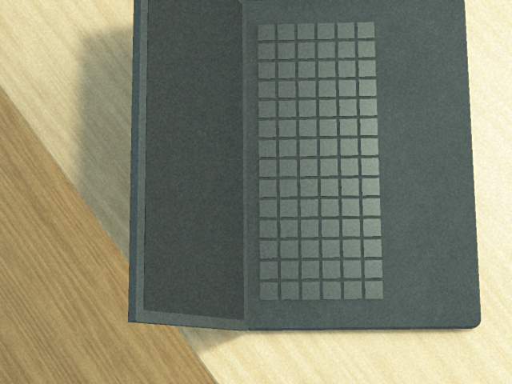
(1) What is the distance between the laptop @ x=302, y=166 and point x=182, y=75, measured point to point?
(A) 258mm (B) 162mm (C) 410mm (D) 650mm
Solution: (B) 162mm
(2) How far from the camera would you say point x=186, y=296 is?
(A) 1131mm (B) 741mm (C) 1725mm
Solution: (B) 741mm
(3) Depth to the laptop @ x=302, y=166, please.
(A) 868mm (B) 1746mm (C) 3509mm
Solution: (A) 868mm
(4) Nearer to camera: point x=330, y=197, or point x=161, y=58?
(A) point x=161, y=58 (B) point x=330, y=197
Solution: (A) point x=161, y=58
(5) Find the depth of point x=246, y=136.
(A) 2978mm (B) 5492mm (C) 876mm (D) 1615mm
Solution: (C) 876mm
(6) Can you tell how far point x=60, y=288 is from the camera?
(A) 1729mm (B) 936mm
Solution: (A) 1729mm
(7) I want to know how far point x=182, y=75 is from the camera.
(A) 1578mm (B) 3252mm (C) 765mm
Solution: (C) 765mm
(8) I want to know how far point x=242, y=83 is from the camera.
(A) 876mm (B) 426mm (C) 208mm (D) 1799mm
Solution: (A) 876mm
